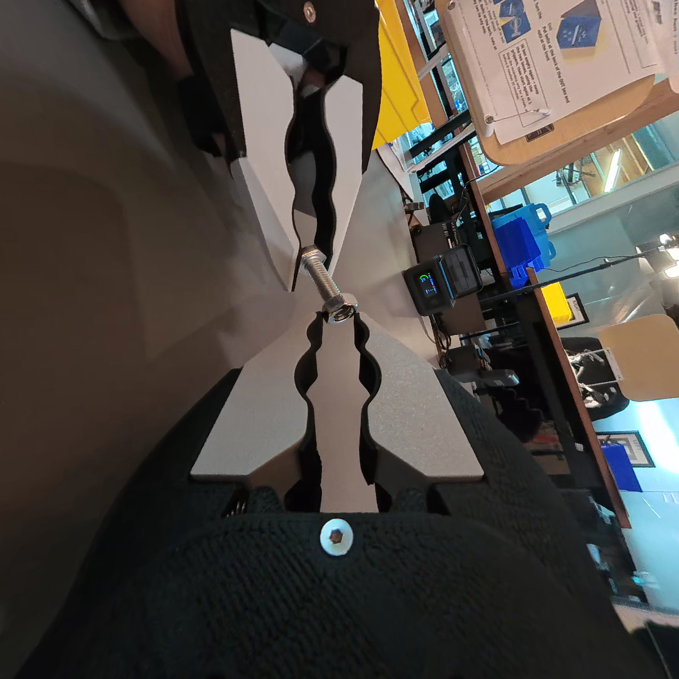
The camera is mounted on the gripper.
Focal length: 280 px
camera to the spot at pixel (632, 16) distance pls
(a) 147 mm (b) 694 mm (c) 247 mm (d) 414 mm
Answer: d
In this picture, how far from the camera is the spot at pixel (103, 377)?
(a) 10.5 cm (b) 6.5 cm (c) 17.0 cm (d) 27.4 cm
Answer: a
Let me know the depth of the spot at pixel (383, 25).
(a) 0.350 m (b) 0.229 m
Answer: b
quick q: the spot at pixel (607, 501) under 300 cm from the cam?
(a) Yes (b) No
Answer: a
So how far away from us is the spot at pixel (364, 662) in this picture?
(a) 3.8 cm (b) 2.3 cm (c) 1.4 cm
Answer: a
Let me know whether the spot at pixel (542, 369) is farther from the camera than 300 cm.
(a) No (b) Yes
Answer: a
